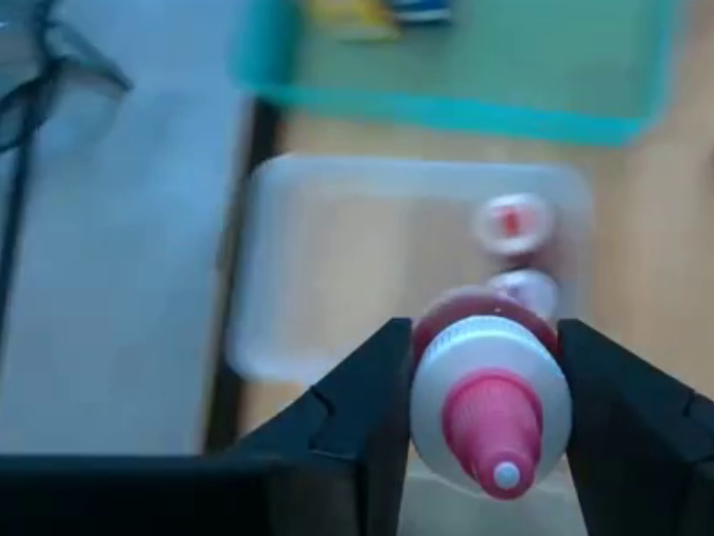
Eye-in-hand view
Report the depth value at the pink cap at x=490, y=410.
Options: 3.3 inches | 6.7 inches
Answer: 3.3 inches
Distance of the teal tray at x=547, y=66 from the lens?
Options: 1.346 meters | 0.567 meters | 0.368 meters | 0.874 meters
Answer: 0.368 meters
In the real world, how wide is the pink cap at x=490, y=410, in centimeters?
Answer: 1.4 centimeters
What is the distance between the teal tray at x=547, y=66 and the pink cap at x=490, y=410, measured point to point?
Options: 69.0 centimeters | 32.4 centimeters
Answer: 32.4 centimeters
